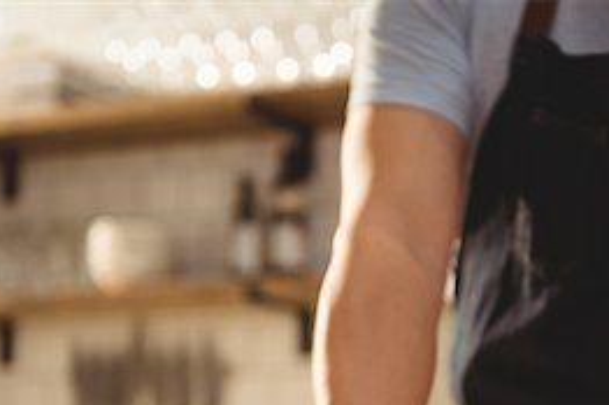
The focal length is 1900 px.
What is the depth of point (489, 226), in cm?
179.5
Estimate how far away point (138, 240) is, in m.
2.977
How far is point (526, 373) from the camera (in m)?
1.720
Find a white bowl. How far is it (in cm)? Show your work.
Pixel: (126, 252)
Opposite edges: (87, 252), (170, 250)
Size in pixels = √((170 - 87)² + (252 - 250)²) = 83 px
True size ≈ 13.1 cm
Depth = focal length · true size / size in pixels = 1900 · 13.1 / 83 = 299.9 cm
